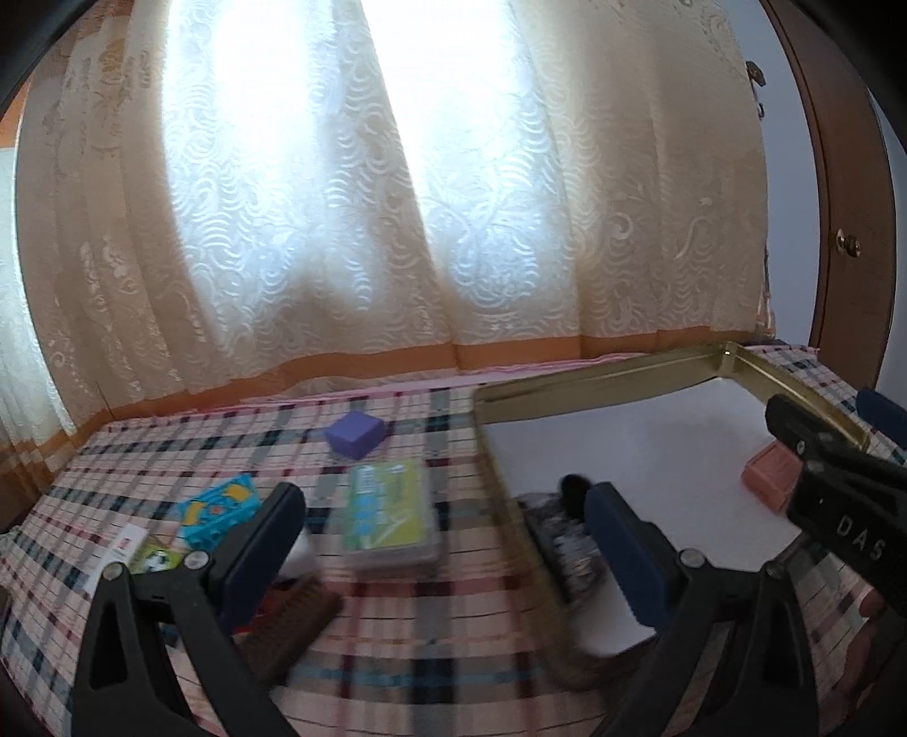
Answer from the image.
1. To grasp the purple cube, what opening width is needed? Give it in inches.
Around 1.8 inches
